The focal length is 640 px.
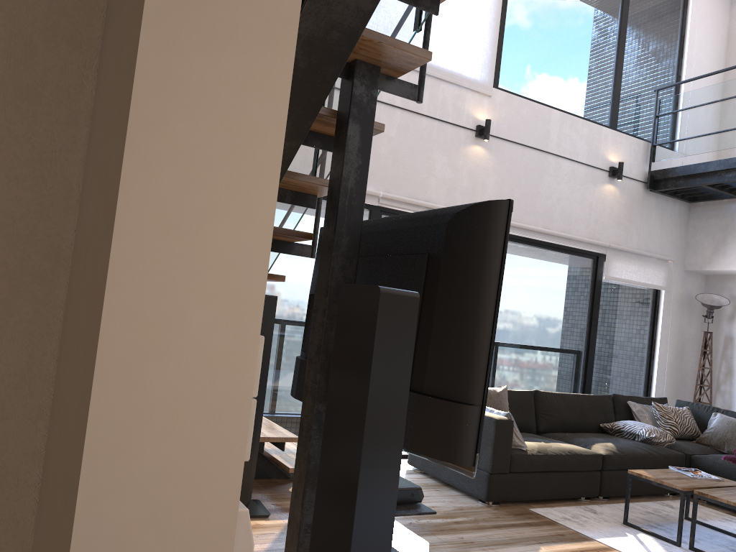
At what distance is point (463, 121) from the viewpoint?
553 cm

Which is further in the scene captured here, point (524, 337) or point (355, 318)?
point (524, 337)

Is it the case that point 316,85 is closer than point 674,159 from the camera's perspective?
Yes

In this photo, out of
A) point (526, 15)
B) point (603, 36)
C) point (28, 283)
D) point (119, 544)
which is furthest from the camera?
point (603, 36)

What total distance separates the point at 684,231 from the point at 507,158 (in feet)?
8.49

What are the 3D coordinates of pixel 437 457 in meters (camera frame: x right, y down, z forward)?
(0.19, 0.46, 1.72)

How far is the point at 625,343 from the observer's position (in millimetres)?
6694

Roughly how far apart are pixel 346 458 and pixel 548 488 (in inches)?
149

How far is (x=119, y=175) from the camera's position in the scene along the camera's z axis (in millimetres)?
496

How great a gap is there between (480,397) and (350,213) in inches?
30.7

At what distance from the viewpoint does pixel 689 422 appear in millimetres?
5688

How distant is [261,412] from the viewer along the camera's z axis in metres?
3.52

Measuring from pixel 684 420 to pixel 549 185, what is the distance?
7.99 ft

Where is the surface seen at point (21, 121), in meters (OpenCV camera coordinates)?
(-0.44, -0.21, 0.80)

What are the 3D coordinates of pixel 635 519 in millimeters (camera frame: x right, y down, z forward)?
(1791, 1566, 4274)

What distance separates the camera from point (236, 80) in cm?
53

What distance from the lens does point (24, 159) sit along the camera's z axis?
2.65 ft

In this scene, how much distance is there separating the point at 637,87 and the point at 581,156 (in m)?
1.20

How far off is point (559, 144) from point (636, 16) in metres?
1.87

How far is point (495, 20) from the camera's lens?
567 cm

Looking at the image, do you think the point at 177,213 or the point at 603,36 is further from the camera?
the point at 603,36

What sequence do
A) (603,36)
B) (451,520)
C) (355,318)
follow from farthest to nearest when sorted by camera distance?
(603,36)
(451,520)
(355,318)

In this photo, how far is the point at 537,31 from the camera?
6014 millimetres
